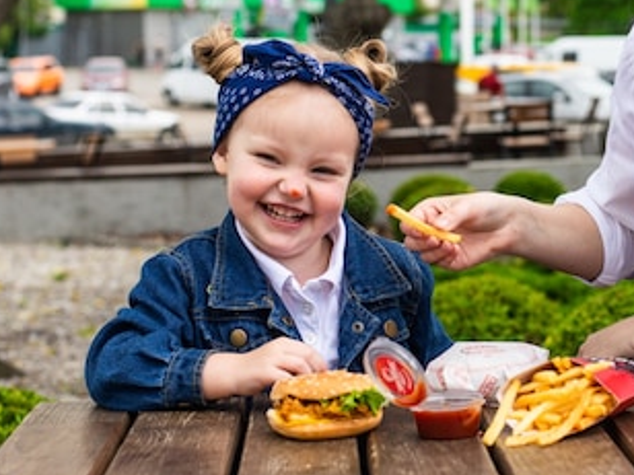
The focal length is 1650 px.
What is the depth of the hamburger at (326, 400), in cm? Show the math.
Opposite edges: (266, 413), (386, 400)
True span ≈ 17.7 cm
Span in pixels = √((386 − 266)² + (413 − 400)²) = 121 px
Depth = focal length × true span / span in pixels = 1650 × 17.7 / 121 = 241.4 cm
